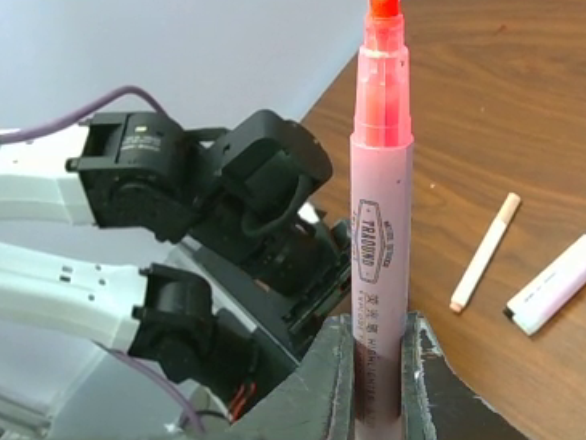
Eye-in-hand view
Between the point at (529, 18) and the point at (368, 134), which is further from where the shot was taken?
=> point at (529, 18)
Quick one: depth of the point at (89, 260), in inches? Round it.
=> 34
Give me the range from the camera to the point at (201, 97). (in inches) Round it.
=> 34
Can you estimate how far the point at (529, 18) is from the point at (368, 134), in inches? Round it.
=> 27
What is the distance between the point at (89, 260) and the point at (212, 219), measured point to point, in inches? Round it.
=> 18
How far back from the lens is the point at (222, 110), in inches? Round it.
=> 35
